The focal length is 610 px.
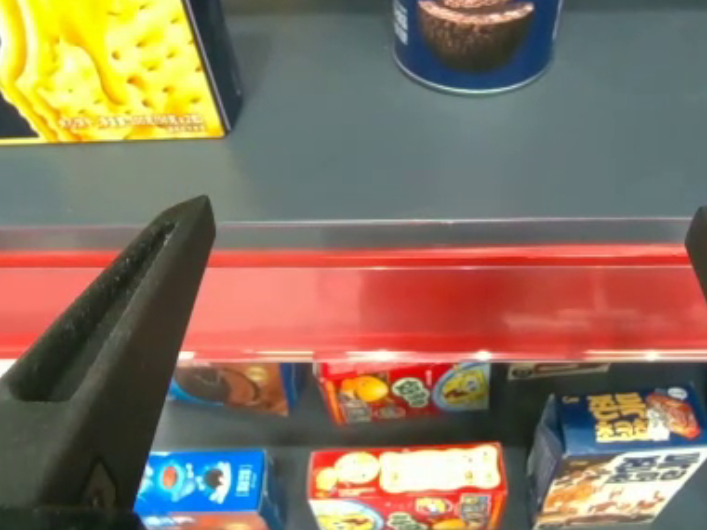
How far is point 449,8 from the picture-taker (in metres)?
0.20

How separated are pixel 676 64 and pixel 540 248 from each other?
105 millimetres

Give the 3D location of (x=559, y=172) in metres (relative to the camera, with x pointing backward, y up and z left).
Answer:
(-0.197, 0.031, -0.068)

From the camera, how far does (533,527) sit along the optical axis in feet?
1.58

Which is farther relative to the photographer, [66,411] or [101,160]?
[101,160]

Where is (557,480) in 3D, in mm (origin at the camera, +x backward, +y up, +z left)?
(-413, -150, -142)

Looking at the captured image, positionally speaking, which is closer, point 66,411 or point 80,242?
point 66,411

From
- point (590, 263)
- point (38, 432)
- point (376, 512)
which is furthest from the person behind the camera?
point (376, 512)

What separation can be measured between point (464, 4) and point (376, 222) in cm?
7.7

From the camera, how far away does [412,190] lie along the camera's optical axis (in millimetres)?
197

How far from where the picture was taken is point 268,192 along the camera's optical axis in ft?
0.66

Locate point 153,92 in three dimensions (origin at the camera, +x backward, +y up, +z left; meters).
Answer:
(-0.205, 0.057, 0.065)

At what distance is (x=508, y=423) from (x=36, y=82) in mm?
460

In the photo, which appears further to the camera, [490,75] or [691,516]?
[691,516]

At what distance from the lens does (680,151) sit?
19.8cm

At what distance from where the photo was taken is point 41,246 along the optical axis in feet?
0.66

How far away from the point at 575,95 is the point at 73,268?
7.15 inches

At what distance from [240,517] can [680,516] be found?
13.94 inches

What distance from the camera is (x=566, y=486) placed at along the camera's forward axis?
16.56 inches

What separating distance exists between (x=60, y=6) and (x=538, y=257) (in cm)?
16.0

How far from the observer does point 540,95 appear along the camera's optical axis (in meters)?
0.22

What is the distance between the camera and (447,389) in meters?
0.53

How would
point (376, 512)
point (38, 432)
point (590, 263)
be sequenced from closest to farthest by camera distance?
point (38, 432)
point (590, 263)
point (376, 512)
